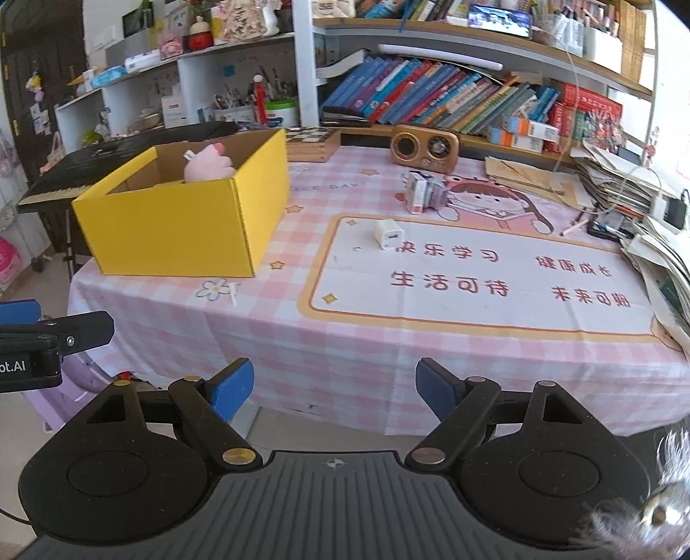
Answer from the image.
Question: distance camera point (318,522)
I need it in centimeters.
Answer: Its depth is about 4.0 centimeters.

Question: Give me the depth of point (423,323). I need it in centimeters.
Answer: 28.8 centimeters, roughly.

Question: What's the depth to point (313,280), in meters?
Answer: The camera is 0.339 meters from point (313,280).

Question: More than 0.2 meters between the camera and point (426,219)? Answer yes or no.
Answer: Yes

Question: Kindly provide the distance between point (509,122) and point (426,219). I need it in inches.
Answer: Looks like 17.7 inches.

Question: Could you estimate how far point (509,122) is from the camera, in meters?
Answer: 0.611 meters.

